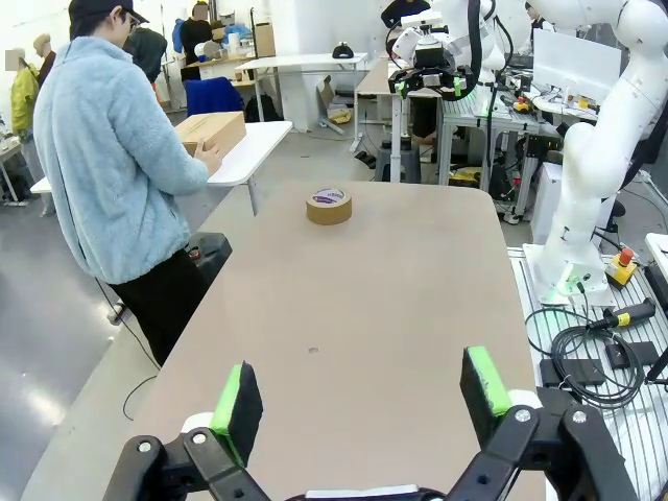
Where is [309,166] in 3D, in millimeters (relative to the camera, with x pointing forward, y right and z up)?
(3356, -204, 797)

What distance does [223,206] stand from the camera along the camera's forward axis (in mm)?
2767

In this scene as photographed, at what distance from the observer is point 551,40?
5.858 feet

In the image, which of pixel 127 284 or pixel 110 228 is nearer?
pixel 110 228

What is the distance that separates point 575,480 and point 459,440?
43.7 centimetres

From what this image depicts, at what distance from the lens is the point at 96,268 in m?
0.816

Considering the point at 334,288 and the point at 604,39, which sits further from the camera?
the point at 604,39

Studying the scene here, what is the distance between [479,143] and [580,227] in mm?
2161

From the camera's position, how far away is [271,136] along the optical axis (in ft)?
4.744

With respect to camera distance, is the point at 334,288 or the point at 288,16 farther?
the point at 288,16

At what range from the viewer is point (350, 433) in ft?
1.554

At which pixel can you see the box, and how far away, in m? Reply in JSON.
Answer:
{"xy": [212, 129], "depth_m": 1.260}

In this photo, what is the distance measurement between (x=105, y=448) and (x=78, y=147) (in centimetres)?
132.0

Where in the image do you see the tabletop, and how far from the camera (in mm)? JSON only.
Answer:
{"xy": [334, 282], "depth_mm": 721}

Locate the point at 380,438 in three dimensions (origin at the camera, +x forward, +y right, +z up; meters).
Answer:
(0.464, 0.065, -0.247)

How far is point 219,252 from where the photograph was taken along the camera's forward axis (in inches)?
65.84

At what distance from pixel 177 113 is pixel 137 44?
1.752 m

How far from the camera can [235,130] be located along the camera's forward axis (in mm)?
1378

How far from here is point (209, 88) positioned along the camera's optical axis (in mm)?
3105
